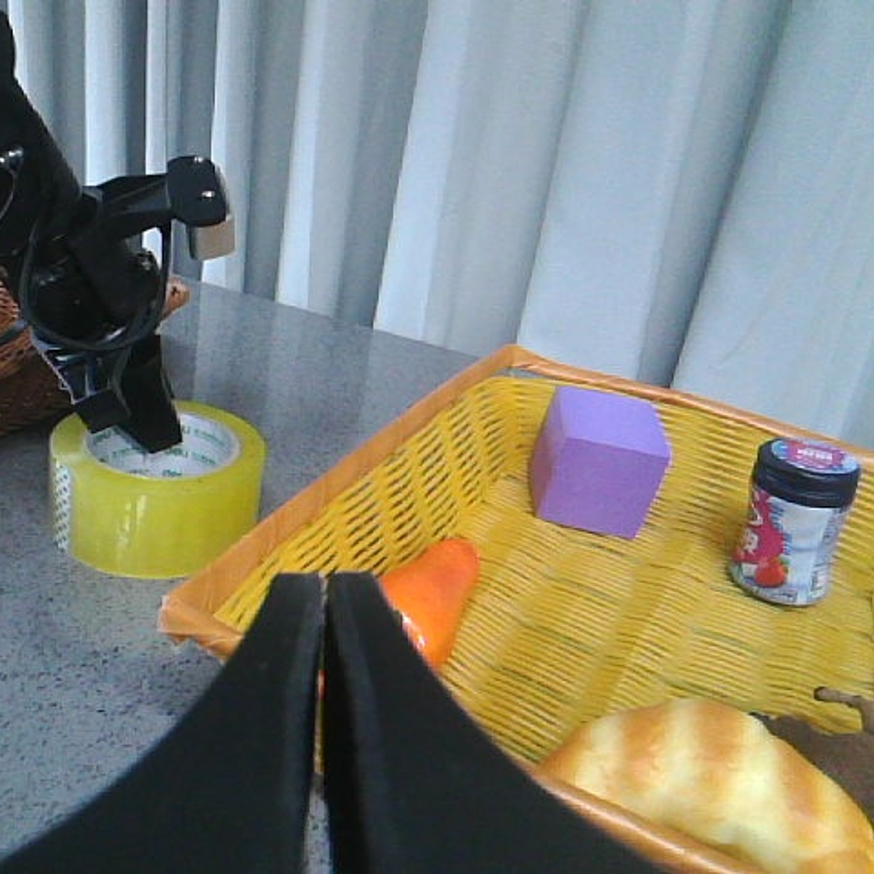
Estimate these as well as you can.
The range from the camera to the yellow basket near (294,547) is 36 centimetres.
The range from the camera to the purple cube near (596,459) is 49 centimetres.
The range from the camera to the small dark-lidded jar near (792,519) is 45 centimetres.
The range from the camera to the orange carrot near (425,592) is 38 centimetres.
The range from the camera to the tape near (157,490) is 43 centimetres.
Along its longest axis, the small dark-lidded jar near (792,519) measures 8 centimetres.
